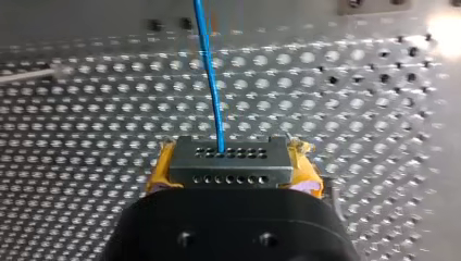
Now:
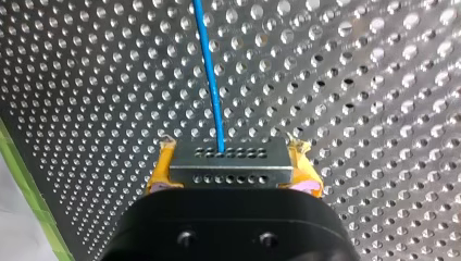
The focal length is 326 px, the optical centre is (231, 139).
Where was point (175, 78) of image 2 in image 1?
[25, 232]
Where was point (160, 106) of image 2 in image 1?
[16, 246]
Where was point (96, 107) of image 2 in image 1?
out of view
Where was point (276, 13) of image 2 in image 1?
[83, 210]
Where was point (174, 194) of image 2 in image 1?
on the gripper
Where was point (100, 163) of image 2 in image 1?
out of view
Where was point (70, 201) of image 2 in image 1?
out of view
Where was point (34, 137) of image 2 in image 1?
out of view
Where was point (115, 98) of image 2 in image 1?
out of view
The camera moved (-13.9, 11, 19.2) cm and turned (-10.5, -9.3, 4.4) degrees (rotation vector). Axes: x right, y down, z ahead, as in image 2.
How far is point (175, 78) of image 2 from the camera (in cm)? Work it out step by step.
Same point in image 1: (25, 232)
Lens distortion: small
Corrected for the turn = (25, 232) rotated by (10.5, 9.3, -4.4) degrees = (103, 177)
Parallax in y = 177 - 78 = 99 px
Pixels from centre = 177 - 139 = 38 px
Depth = (focal length × move down - pixels from centre × move ahead) / parallax = (326 × 11 - 38 × 19.2) / 99 = (3586 - 729.6) / 99 = 2856.4 / 99 = 28.9 cm
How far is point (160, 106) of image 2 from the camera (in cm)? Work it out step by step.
Same point in image 1: (16, 246)
Lens distortion: small
Corrected for the turn = (16, 246) rotated by (10.5, 9.3, -4.4) degrees = (98, 189)
Parallax in y = 189 - 106 = 83 px
Pixels from centre = 189 - 139 = 50 px
Depth = (focal length × move down - pixels from centre × move ahead) / parallax = (326 × 11 - 50 × 19.2) / 83 = (3586 - 960) / 83 = 2626 / 83 = 31.6 cm
